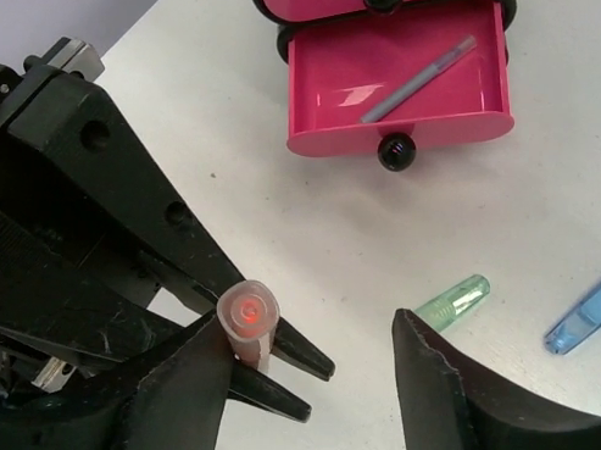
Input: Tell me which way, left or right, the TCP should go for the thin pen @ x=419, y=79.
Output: right
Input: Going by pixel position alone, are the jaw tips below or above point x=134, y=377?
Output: above
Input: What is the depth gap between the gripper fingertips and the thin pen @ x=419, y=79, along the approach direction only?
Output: about 11.3 inches
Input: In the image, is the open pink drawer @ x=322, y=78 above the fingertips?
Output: yes
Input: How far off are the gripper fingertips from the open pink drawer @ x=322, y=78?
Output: about 12.8 inches
